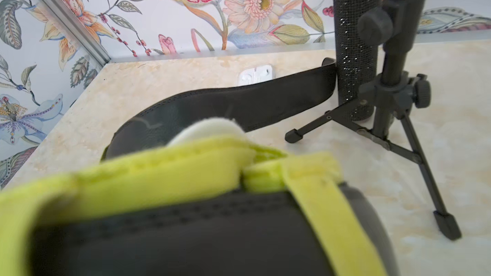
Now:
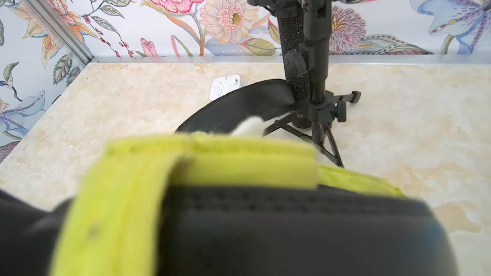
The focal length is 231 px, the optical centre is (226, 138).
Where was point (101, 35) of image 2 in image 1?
[118, 35]
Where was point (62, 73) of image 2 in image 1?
[79, 76]
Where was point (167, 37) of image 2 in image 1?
[187, 31]
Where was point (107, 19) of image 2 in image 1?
[124, 16]
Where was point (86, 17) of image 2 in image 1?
[102, 15]
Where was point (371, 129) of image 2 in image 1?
[446, 119]
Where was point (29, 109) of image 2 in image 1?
[47, 113]
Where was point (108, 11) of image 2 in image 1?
[124, 8]
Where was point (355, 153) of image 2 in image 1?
[428, 148]
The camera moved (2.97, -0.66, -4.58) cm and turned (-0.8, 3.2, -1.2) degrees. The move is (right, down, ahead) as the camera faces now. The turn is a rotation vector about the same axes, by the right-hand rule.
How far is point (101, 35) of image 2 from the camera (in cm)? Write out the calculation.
In image 1: (118, 35)
Lens distortion: small, but non-square pixels can throw off triangulation
Depth by eye: about 64.4 cm
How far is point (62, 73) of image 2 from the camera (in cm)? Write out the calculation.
In image 1: (79, 76)
Lens distortion: small, but non-square pixels can throw off triangulation
Depth by eye: about 71.6 cm
